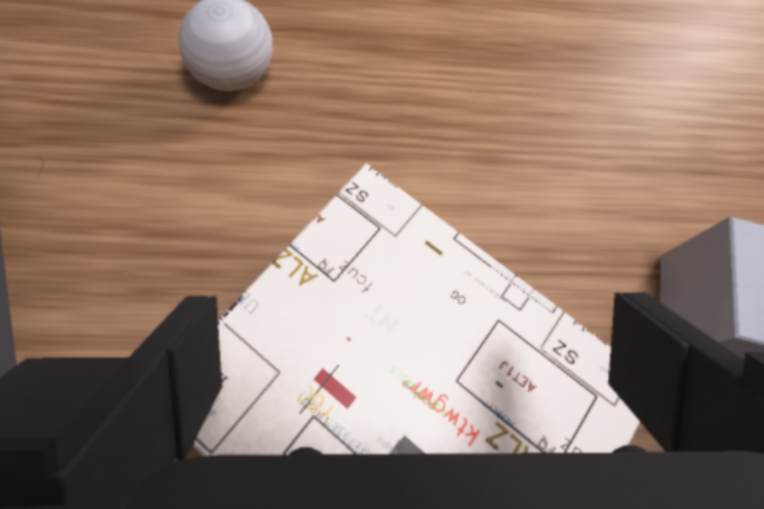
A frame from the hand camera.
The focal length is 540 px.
Prompt: Tool tip moves 9 in along its heading. Still short of the ball afterwards?
Response: no

Prompt: how much up/down does the arm need to go, in the gripper frame, to face the box at <404, 346> straight on
Response: down 1.0 in

Prompt: In this image, how far are the gripper's fingertips from the point at <430, 378>?
Response: 2.2 in

